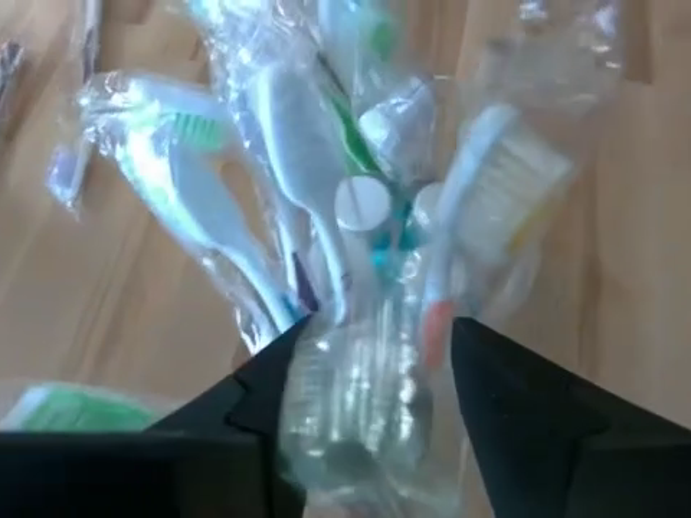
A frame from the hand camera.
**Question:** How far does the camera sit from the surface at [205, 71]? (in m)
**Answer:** About 0.320 meters.

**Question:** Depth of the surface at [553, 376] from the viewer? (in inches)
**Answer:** The depth is 2.9 inches.

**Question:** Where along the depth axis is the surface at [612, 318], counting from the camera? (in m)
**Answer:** Its depth is about 0.257 meters.

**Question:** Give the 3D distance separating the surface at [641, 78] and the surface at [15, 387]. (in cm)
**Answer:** My estimate is 43.3 centimeters.

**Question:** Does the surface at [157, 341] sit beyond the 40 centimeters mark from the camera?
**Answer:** Nope

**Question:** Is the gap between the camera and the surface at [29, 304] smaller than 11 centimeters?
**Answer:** Nope

